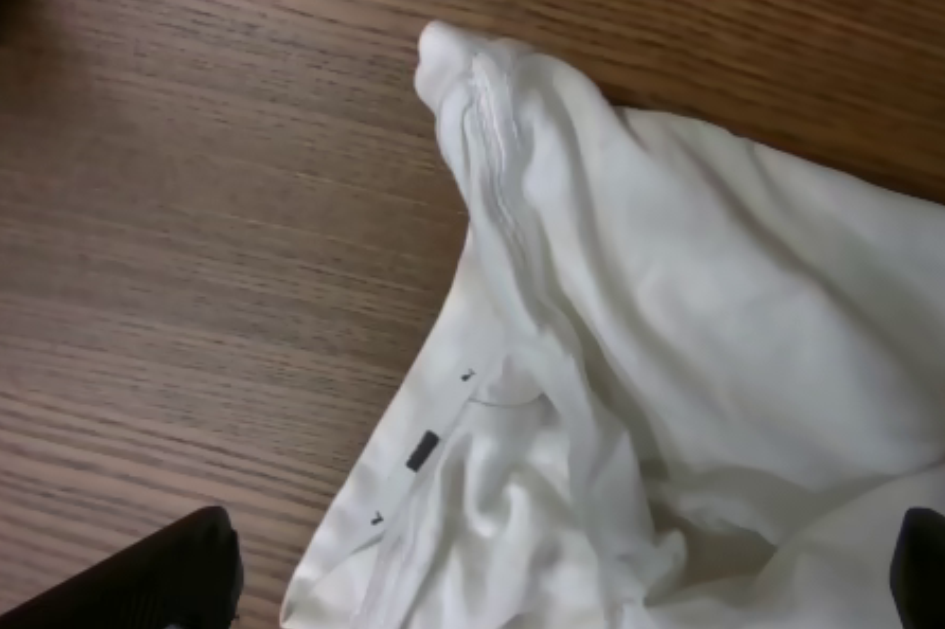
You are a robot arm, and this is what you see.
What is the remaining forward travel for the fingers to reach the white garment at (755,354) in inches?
3.4 inches

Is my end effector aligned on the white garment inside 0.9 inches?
No

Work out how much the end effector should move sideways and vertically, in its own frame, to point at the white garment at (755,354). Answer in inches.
Right 1.9 inches, down 0.8 inches

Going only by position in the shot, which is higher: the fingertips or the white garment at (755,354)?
The white garment at (755,354)

